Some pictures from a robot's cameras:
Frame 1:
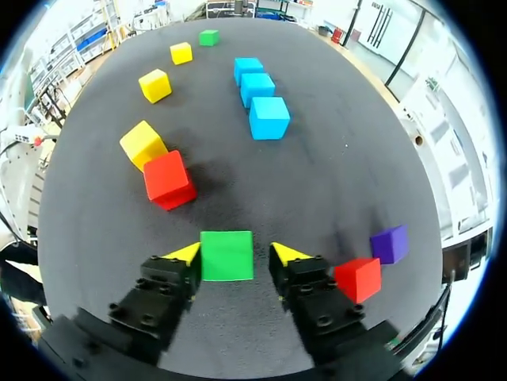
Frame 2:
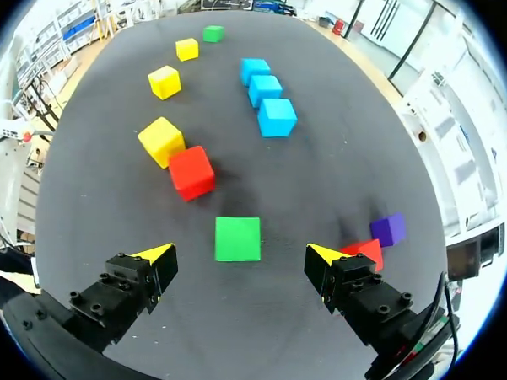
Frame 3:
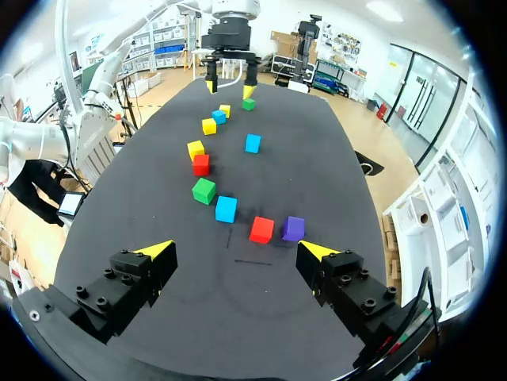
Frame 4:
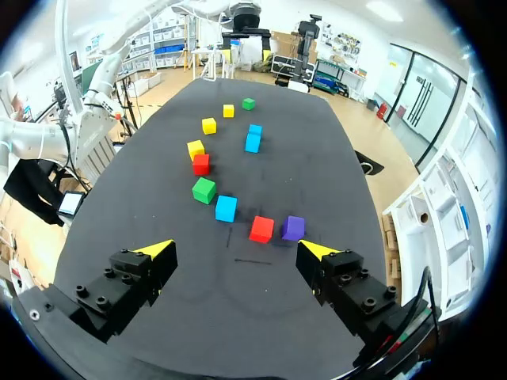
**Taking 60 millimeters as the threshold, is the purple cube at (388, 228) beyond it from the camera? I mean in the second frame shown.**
Yes

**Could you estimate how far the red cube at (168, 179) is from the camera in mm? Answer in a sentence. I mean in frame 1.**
I'd estimate 102 millimeters.

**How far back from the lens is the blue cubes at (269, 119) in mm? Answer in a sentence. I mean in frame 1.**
I'd estimate 130 millimeters.

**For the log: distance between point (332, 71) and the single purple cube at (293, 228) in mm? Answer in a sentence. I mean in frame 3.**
My estimate is 4220 millimeters.

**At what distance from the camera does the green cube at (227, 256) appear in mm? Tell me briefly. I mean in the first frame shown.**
Around 86 millimeters.

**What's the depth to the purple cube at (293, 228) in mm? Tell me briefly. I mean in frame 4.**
About 243 millimeters from the camera.

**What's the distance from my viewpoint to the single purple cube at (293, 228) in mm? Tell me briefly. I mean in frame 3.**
Depth: 243 millimeters.

